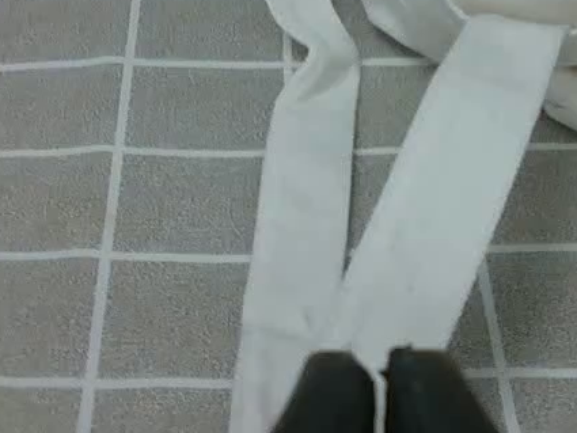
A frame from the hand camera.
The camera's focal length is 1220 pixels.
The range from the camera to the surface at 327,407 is 10.2 centimetres.
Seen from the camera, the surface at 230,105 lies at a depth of 35.2 centimetres.
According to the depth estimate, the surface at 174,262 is 31.2 centimetres from the camera.
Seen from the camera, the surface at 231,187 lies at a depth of 33.0 centimetres.
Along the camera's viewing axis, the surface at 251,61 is 36.5 centimetres out.
